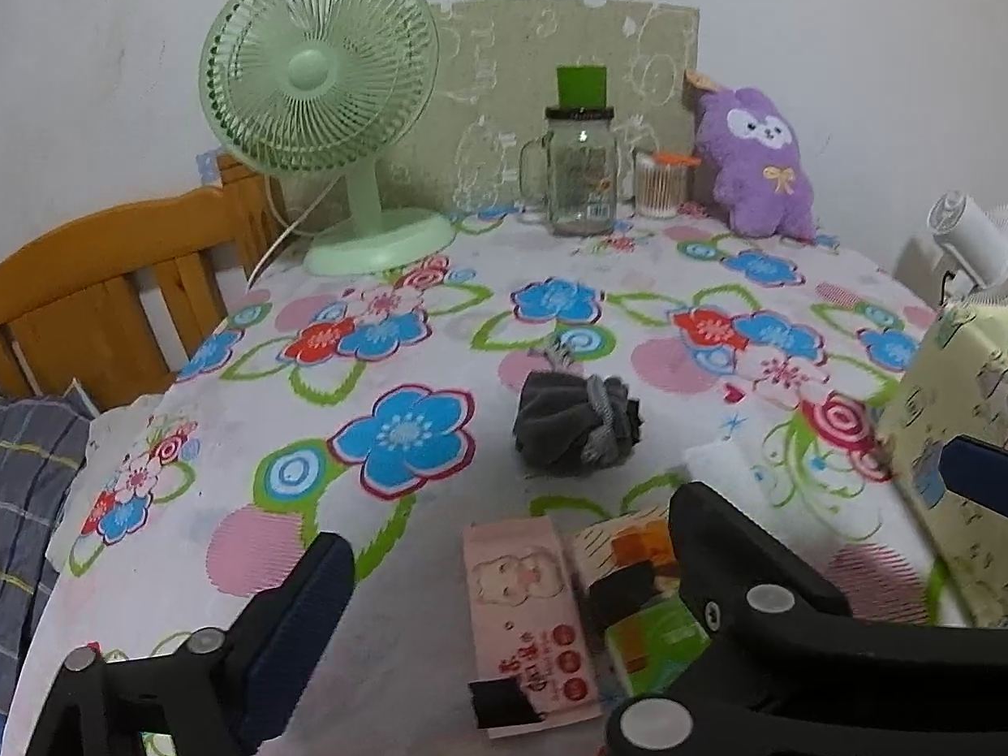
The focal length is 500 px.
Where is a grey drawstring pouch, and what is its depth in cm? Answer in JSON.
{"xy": [578, 420], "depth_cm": 22.7}
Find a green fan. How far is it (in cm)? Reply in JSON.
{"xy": [322, 79], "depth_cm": 31.4}
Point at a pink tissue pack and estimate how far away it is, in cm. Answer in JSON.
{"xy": [529, 615], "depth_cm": 17.4}
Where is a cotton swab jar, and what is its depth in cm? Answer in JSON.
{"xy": [663, 184], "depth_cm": 54.4}
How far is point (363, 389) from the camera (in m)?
0.312
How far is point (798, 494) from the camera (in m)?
0.223
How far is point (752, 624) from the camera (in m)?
0.058
